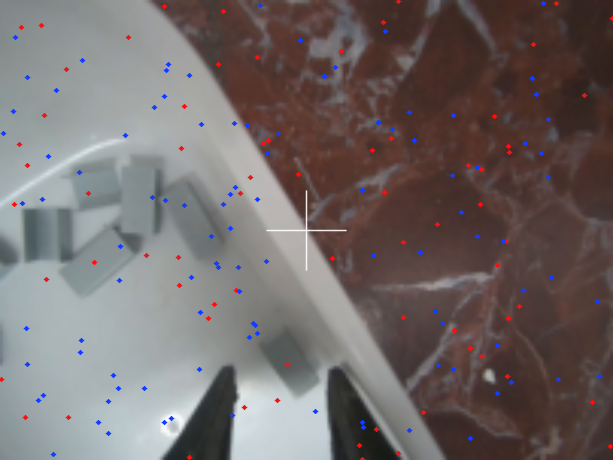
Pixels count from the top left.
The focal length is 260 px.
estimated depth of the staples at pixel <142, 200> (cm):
9.2
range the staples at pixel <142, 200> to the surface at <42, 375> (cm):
8.0
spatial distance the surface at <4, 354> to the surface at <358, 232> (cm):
15.2
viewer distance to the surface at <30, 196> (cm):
8.7
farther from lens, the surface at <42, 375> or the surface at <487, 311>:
surface at <487, 311>
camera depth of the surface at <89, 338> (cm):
9.6
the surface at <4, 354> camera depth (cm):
8.9
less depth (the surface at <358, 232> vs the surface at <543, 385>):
surface at <358, 232>
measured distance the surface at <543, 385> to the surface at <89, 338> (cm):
21.1
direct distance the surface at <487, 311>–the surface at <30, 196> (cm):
20.1
